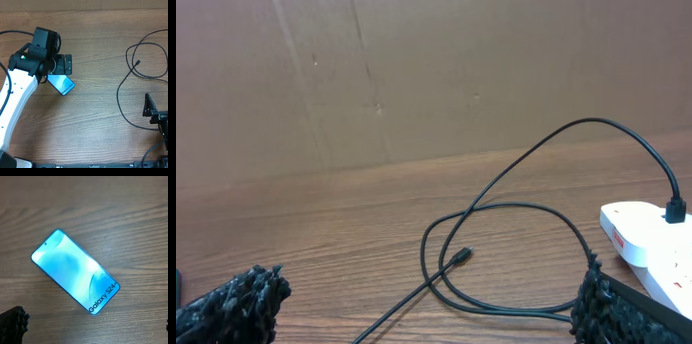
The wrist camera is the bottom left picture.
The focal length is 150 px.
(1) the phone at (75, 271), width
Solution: Approximately 7.4 cm
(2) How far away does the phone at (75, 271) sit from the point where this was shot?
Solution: Approximately 27.0 cm
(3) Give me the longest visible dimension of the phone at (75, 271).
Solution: Approximately 15.6 cm
